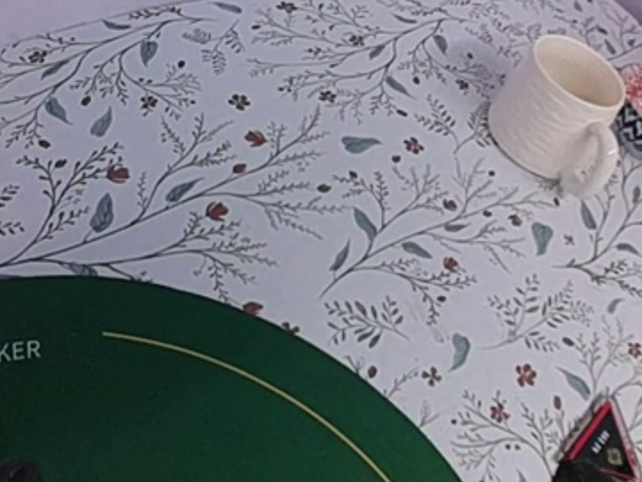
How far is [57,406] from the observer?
0.303m

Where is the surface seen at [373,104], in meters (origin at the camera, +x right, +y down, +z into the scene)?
(0.044, -0.113, 0.494)

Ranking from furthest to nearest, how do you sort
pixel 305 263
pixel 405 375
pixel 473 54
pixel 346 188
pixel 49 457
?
pixel 473 54
pixel 346 188
pixel 305 263
pixel 405 375
pixel 49 457

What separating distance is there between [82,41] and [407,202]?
297mm

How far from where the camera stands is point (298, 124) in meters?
0.462

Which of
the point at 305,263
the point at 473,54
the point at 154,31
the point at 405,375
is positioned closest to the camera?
the point at 405,375

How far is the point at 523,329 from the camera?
401mm

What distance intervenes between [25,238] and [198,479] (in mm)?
185

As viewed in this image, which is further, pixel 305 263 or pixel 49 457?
pixel 305 263

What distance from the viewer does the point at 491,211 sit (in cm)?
45.6

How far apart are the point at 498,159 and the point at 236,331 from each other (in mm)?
268

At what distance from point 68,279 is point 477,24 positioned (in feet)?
1.587

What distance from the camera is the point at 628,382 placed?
0.395 metres

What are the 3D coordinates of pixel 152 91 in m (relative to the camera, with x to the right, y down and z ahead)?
(-0.130, -0.114, 0.448)

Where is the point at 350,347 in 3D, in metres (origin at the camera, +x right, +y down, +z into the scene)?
(0.018, 0.065, 0.367)

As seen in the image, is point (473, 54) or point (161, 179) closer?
point (161, 179)

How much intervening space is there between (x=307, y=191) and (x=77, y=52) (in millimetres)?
227

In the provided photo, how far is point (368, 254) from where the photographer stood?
40.8 centimetres

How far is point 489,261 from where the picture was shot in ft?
1.406

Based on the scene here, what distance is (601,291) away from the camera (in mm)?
435

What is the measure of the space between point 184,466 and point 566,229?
33.8 centimetres

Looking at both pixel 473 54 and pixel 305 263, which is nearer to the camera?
pixel 305 263

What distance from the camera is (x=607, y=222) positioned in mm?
480
